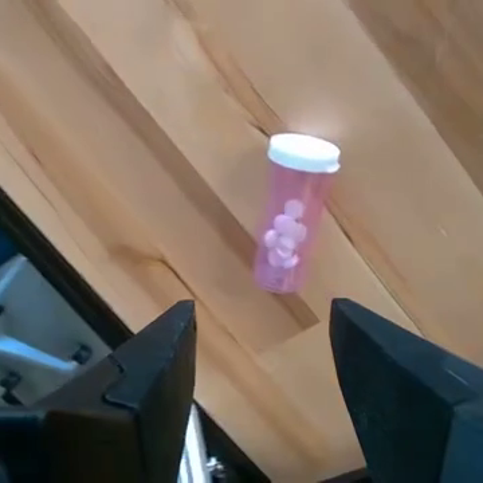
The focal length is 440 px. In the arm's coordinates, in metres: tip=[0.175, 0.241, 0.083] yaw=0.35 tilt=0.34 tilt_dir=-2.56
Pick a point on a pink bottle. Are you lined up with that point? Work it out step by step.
Pink bottle: at (290, 230)
Where the gripper would land: (323, 202)
Gap right in the picture ≈ -0.013 m
Gap up in the picture ≈ -0.012 m
Picture right, in the arm's axes = (cos(yaw), sin(yaw)) = (cos(0.35), sin(0.35)) = (0.939, 0.343)
Picture up, in the arm's axes = (-sin(yaw), cos(yaw)) = (-0.343, 0.939)
Move = gap right * picture right + gap up * picture up = -0.013 * (0.939, 0.343) + (-0.012) * (-0.343, 0.939) = (-0.008, -0.016) m
Target = tip + move = (0.175, 0.241) + (-0.008, -0.016) = (0.167, 0.225) m
Length of the move = sqrt((-0.008)^2 + (-0.016)^2) = 0.018 m
Lined up (within 0.02 m)? 0.018 < 0.02, so yes
